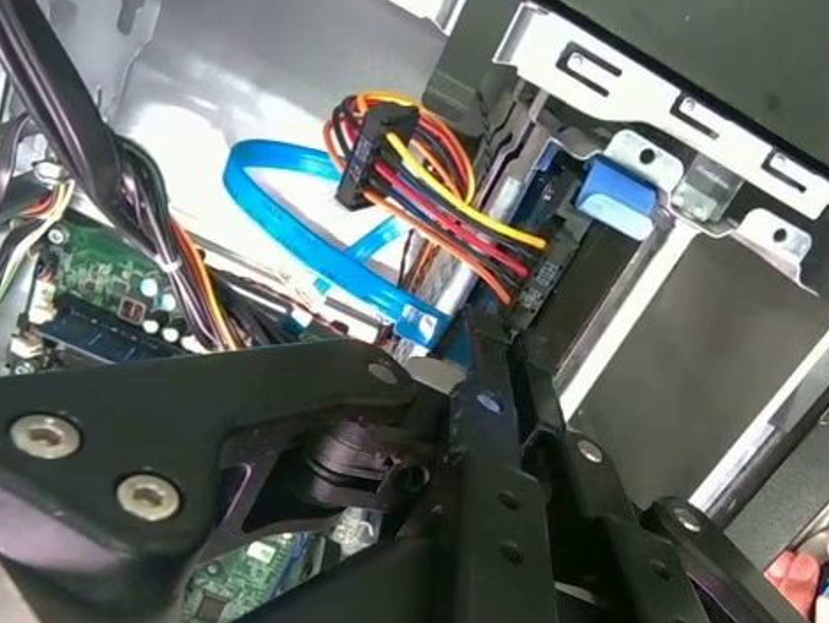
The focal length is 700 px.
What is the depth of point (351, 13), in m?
0.28
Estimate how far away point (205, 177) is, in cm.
30.4
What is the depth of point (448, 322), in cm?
16.0
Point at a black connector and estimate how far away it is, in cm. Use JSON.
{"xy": [388, 119], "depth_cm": 15.2}
